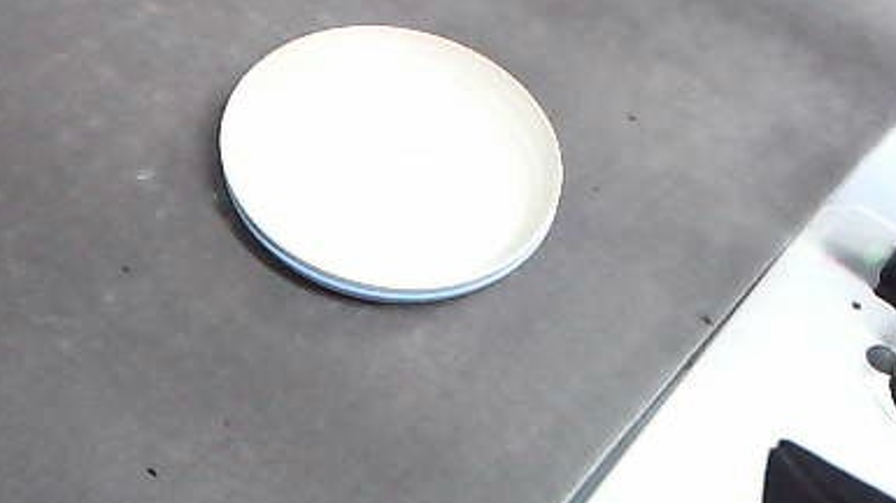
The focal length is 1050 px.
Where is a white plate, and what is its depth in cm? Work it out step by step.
Pixel: (389, 161)
Edge pixels: (222, 163), (559, 163)
Apparent size = 559 - 222 = 337 px
Physical size ≈ 20.2 cm
Depth = focal length · physical size / apparent size = 1050 · 20.2 / 337 = 62.9 cm
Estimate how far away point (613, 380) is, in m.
0.57
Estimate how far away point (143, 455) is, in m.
0.51
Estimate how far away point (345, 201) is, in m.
0.62
